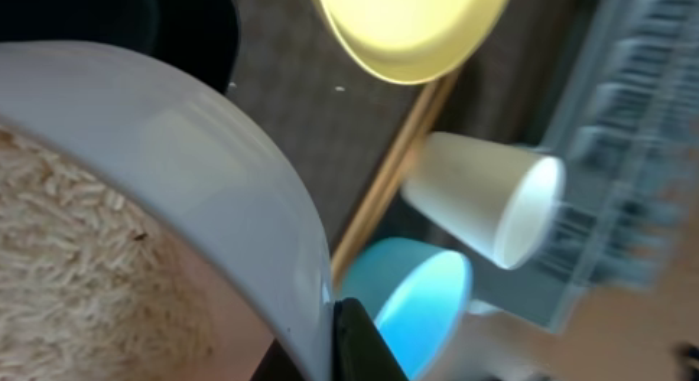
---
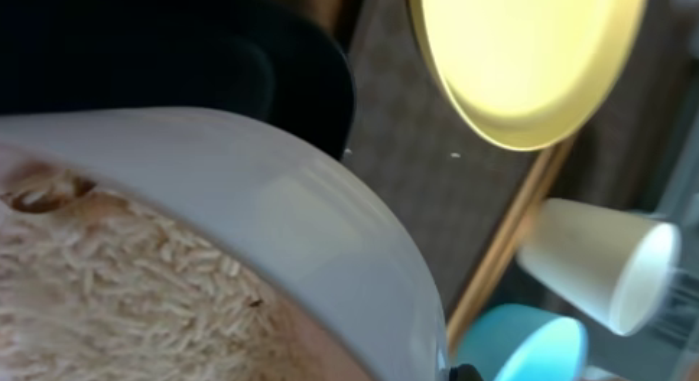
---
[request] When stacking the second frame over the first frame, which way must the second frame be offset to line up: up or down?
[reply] up
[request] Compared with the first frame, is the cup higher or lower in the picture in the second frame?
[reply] lower
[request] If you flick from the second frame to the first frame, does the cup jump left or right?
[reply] left
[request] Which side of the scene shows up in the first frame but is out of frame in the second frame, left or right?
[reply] right
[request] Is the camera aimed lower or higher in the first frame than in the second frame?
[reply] lower
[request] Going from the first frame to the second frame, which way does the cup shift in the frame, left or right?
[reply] right
